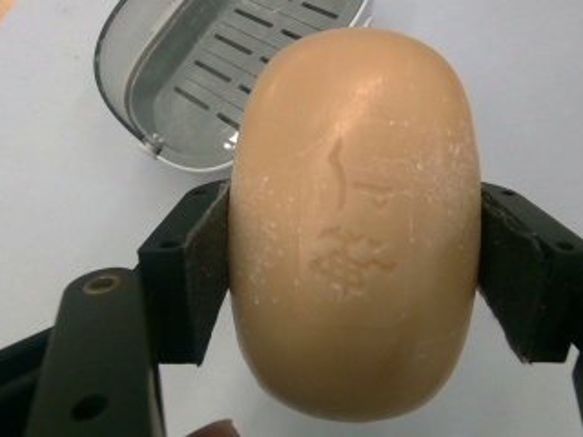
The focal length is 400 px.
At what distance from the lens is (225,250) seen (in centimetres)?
9.3

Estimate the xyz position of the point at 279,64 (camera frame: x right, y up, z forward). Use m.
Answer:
(-0.002, 0.033, 0.086)

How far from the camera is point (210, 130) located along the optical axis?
0.18 metres

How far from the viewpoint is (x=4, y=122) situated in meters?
0.24

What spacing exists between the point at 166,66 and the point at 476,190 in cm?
17.0

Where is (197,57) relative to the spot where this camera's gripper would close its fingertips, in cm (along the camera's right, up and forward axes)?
(-6.0, 7.6, 9.3)

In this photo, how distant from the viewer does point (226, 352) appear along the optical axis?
203 millimetres

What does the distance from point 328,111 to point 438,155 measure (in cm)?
2.3

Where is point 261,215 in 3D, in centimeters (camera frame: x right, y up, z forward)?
(-0.6, 0.1, 7.9)

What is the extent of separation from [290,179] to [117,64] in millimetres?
142

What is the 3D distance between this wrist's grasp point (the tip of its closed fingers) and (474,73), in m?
0.15

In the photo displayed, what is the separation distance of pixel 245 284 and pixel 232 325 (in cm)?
13.0

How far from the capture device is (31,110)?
0.783 feet

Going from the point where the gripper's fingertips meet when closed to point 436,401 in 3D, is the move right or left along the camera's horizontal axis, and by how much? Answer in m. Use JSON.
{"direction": "right", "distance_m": 0.057}

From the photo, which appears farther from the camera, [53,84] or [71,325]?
[53,84]

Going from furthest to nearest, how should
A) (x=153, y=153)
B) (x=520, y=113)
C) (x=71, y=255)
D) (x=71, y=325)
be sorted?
(x=71, y=255)
(x=520, y=113)
(x=153, y=153)
(x=71, y=325)

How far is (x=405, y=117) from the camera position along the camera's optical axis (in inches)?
2.92

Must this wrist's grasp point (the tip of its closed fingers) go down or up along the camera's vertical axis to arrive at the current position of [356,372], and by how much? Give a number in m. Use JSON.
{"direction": "down", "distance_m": 0.035}

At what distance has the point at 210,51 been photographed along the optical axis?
0.20 meters

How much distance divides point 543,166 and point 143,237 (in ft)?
0.70

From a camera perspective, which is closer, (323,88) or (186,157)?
(323,88)

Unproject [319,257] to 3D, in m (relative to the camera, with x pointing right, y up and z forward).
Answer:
(0.005, -0.007, 0.074)

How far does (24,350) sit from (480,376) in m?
0.19

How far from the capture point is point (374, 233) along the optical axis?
0.237ft

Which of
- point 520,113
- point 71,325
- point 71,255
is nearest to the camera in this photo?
point 71,325

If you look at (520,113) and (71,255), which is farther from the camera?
(71,255)

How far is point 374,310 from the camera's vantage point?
0.242 ft
